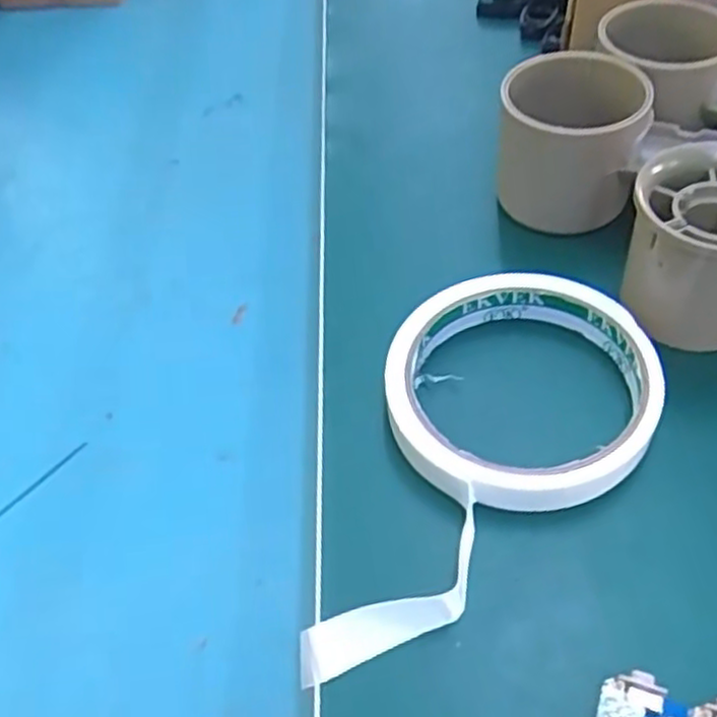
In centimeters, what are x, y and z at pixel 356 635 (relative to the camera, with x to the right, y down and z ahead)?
(0.0, 8.0, 22.0)

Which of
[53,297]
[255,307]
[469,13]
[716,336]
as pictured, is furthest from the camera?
[53,297]

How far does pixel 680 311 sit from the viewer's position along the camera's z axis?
0.276 metres

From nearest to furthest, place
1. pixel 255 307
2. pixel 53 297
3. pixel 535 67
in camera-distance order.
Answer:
pixel 535 67 → pixel 255 307 → pixel 53 297

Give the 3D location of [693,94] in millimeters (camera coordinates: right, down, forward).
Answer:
(140, -110, 318)

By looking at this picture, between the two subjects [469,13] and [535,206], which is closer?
[535,206]

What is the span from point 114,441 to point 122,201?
0.561m

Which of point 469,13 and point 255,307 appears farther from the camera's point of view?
point 255,307

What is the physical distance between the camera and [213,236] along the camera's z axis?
57.34 inches

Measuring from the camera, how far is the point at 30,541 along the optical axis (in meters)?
1.022

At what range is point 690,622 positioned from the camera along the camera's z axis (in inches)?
8.76

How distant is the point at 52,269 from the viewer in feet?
4.936

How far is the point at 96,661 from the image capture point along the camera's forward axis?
3.003ft

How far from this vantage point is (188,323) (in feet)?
4.256

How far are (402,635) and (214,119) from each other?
1.497 meters

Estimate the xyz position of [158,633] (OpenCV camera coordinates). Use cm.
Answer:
(-24.4, 33.6, 93.0)

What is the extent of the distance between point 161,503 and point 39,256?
0.733m

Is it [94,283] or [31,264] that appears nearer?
[94,283]

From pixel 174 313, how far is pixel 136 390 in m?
0.188

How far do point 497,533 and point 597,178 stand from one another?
0.149 metres

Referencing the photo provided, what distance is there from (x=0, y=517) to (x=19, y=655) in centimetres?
20.4

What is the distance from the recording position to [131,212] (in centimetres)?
145.1

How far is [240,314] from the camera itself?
4.236ft
